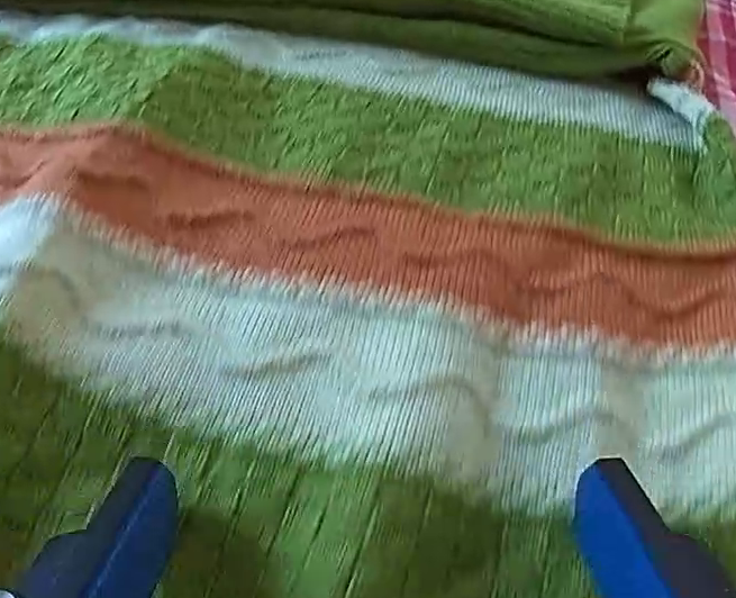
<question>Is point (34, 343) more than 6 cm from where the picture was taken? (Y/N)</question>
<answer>Y</answer>
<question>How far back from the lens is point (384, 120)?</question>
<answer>Point (384, 120) sits about 19.3 cm away.</answer>
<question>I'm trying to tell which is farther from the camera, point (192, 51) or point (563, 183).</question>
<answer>That's point (192, 51).</answer>
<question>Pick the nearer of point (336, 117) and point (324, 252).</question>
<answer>Point (324, 252) is in front.</answer>
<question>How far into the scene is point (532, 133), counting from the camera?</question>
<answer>Approximately 19.3 cm.</answer>
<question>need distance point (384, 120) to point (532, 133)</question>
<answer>It comes to 4.3 cm.</answer>
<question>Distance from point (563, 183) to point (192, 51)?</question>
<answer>Approximately 12.3 cm.</answer>
